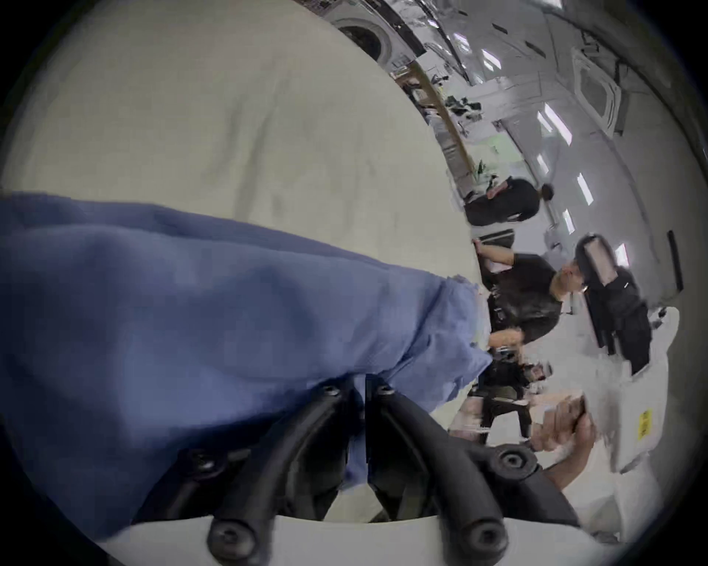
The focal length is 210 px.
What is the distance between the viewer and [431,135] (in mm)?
823

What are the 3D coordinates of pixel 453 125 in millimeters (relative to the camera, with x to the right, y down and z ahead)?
(811, -1292, 1271)

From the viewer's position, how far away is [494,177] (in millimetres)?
3093

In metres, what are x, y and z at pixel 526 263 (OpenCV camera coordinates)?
(1.020, -0.122, 0.972)

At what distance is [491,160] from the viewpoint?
11.829 ft

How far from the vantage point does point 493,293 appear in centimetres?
103.7

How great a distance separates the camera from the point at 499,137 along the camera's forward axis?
3.459 m

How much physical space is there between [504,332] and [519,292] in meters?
0.245

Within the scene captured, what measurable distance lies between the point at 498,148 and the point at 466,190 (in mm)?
1793

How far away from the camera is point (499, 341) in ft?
3.232

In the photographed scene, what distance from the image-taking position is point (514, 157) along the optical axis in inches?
132.35

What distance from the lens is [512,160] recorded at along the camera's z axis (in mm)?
3399

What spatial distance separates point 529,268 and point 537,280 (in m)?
0.090

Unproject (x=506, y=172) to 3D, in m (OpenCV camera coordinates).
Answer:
(3.455, -2.532, 3.498)

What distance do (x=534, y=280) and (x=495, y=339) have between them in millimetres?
419

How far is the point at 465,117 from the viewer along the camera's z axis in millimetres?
2782
